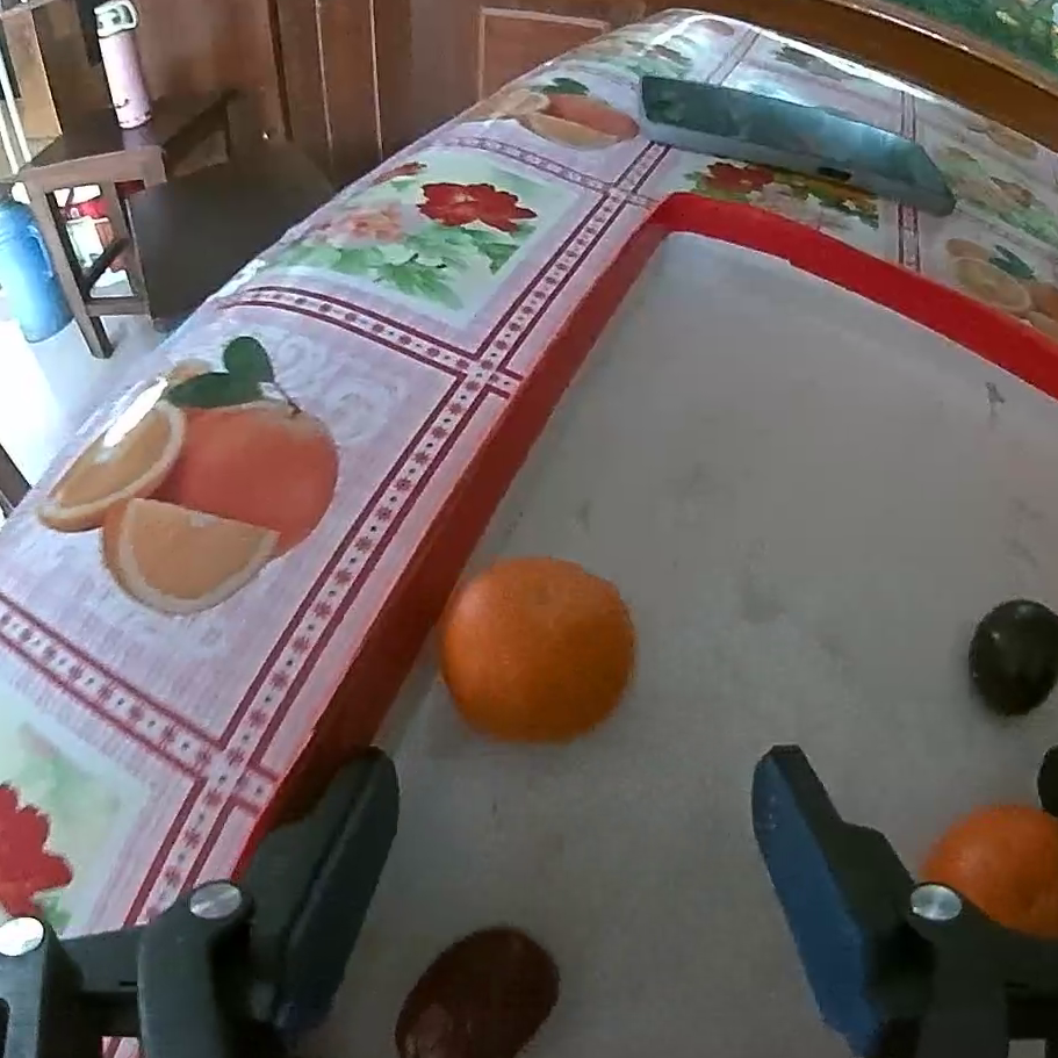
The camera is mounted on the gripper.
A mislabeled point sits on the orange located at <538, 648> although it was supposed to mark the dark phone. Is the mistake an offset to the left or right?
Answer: Left
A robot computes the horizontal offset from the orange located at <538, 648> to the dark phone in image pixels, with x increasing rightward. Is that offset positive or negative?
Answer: Positive
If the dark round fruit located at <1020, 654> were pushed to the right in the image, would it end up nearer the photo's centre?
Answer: No
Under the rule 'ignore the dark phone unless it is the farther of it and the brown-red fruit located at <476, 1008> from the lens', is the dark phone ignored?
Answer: No
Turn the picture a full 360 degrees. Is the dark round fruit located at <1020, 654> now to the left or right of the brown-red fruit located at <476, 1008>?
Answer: Right
